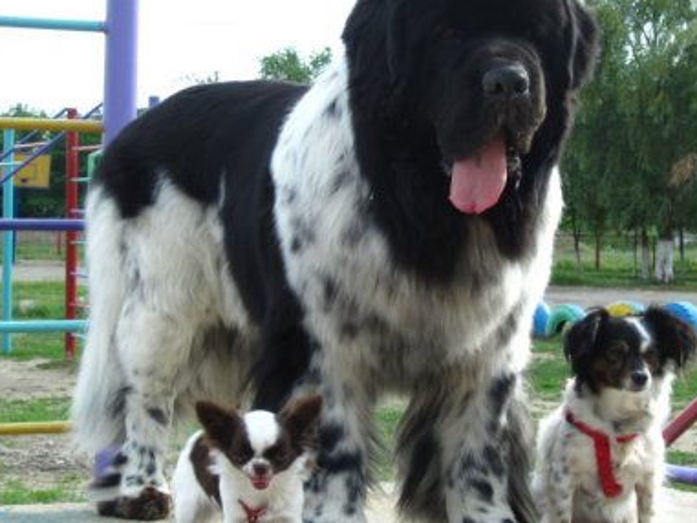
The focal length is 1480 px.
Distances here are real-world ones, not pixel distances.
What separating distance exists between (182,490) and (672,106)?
28.2 meters

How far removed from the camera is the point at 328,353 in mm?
3113

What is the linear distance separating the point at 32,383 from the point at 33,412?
2412mm

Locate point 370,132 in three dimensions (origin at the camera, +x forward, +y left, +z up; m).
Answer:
(3.00, -0.04, 0.26)

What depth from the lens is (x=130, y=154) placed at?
4.05m

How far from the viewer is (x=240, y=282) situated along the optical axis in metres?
3.60

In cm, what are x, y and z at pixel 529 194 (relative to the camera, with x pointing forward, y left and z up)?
(304, -37, 14)

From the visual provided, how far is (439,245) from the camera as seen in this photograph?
300 cm

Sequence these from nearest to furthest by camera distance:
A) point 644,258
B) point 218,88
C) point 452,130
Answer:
point 452,130, point 218,88, point 644,258

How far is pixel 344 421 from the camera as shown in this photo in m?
3.10

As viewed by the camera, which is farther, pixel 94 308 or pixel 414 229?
pixel 94 308

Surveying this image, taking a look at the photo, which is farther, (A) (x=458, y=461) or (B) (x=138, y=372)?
(B) (x=138, y=372)

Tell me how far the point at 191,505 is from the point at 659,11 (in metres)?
29.4

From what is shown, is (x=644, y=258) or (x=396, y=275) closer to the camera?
(x=396, y=275)

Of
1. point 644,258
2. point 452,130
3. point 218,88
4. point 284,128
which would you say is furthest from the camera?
point 644,258

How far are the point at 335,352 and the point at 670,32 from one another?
2867 centimetres

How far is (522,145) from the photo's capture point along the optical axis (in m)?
2.86

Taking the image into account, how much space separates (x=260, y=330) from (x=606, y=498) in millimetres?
900

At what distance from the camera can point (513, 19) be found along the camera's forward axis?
2.86 meters

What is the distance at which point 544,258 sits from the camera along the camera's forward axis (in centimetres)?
324

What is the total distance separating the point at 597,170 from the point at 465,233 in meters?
28.5

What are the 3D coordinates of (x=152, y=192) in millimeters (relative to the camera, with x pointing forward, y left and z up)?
(3953, 517, 182)

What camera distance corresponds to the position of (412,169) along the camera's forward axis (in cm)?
296
